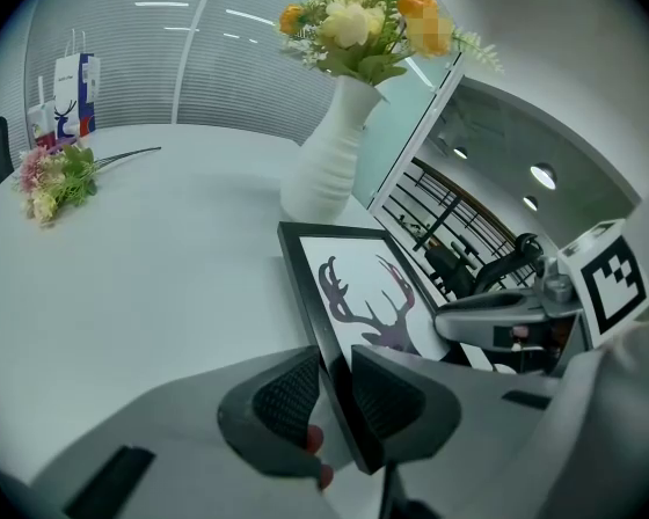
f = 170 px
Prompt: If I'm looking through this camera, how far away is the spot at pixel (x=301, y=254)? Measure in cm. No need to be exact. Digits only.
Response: 15

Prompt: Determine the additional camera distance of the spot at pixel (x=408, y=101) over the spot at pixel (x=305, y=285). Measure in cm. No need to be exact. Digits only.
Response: 144

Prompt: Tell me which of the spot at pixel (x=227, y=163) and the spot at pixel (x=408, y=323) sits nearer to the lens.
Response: spot at pixel (x=408, y=323)

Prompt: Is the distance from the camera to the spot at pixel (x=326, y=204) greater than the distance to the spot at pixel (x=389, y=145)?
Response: no

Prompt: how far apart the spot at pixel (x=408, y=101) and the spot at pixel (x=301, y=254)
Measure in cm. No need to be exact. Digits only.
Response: 264

